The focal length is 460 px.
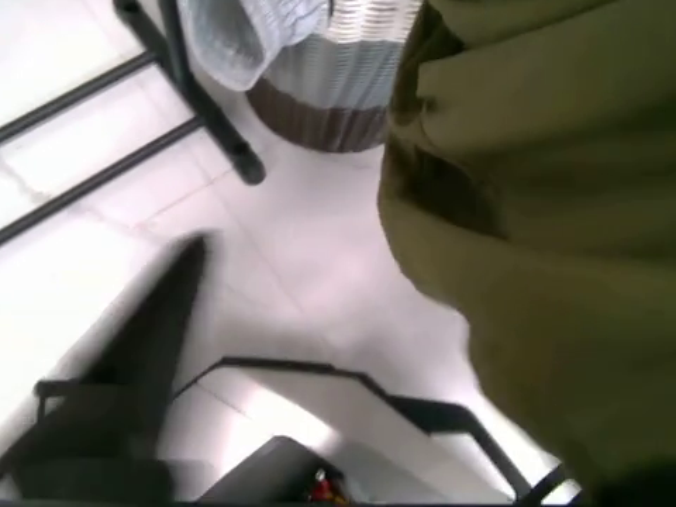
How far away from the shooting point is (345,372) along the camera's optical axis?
1.581 feet

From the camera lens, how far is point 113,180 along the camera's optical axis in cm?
71.5

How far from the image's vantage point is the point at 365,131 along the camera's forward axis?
723 millimetres

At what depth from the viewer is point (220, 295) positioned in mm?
710

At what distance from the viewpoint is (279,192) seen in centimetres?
76.4

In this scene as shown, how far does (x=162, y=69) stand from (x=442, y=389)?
710 mm

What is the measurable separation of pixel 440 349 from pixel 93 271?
0.566 meters

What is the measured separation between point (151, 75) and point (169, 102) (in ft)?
0.189

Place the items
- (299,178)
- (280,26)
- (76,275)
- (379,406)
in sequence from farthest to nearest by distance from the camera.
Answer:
(299,178)
(76,275)
(379,406)
(280,26)

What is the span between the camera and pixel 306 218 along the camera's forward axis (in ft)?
2.506

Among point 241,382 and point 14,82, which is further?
point 14,82

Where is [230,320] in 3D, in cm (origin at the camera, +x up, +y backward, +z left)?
(-10.5, -70.7, 16.8)

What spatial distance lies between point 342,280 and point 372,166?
209mm

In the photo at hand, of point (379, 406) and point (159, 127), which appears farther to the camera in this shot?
point (159, 127)

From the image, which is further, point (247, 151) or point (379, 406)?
point (247, 151)

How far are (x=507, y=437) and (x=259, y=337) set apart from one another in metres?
0.427

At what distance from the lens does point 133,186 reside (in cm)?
71.7

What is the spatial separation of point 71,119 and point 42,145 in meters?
0.062

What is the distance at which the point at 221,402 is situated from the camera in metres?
0.433

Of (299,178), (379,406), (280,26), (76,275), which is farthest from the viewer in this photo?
(299,178)

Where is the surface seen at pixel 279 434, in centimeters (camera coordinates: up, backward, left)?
(-17.4, -43.4, 5.6)

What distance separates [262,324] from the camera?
0.716m

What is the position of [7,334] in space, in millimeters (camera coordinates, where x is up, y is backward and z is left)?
(-118, -640, 479)
